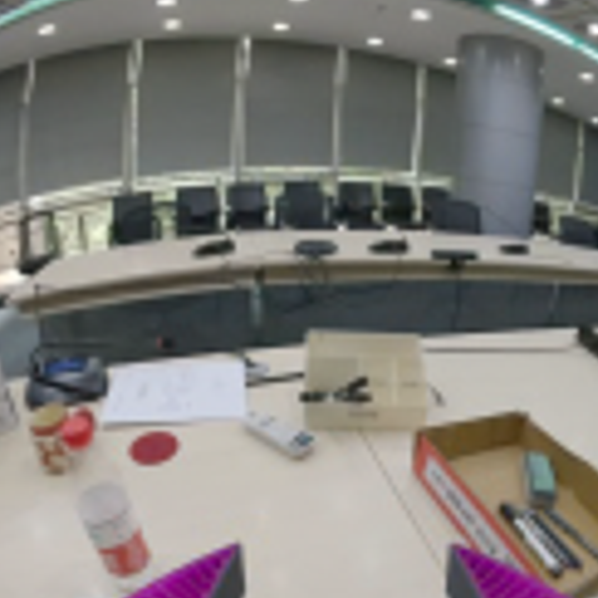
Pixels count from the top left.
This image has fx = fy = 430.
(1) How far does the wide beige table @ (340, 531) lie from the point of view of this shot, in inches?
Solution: 19.6 inches
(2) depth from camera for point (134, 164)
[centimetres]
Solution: 483.3 centimetres
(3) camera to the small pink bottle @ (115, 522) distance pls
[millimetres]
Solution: 378 millimetres
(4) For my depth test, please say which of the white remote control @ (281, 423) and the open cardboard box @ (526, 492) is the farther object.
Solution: the white remote control
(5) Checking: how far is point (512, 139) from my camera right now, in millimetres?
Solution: 3957 millimetres
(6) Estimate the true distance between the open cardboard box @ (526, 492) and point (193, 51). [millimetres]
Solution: 5620 millimetres
